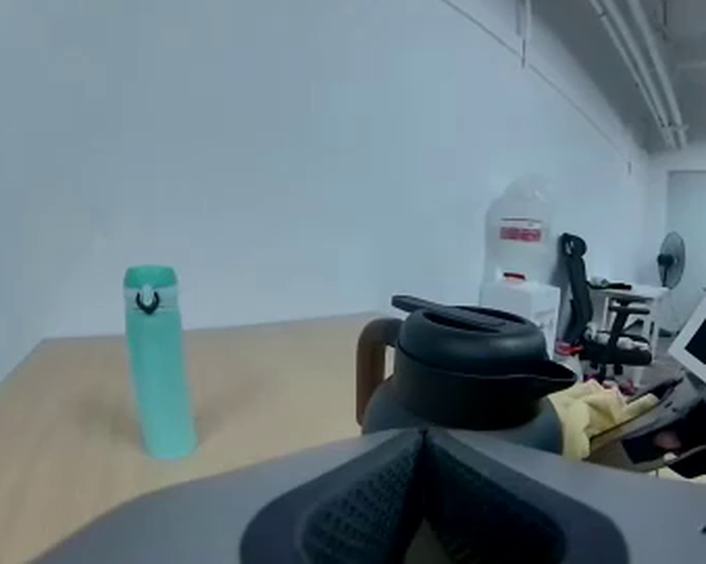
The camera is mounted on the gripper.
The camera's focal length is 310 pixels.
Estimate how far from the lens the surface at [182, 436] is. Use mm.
374 millimetres
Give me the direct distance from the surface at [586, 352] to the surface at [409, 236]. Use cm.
155.3 centimetres
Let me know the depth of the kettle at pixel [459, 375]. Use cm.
15.6 centimetres
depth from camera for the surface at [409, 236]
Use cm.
124.7 centimetres
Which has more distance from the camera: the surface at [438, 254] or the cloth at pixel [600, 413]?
The surface at [438, 254]
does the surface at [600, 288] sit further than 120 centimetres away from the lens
Yep
